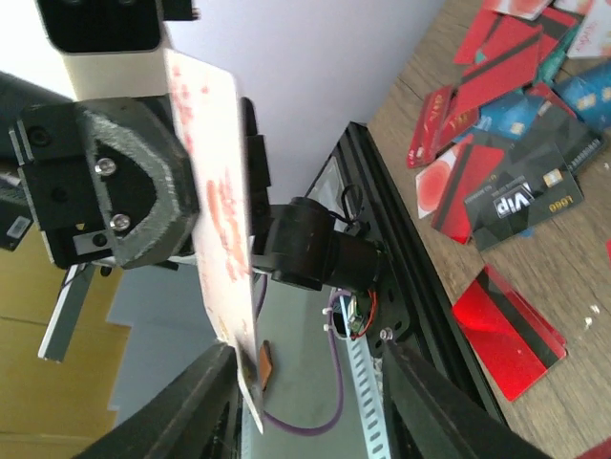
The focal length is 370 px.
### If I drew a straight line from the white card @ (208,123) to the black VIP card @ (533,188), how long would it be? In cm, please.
My estimate is 27.9 centimeters.

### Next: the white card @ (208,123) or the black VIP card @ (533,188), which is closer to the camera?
The white card, it seems.

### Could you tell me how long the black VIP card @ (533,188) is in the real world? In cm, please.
Probably 8.4 centimeters.

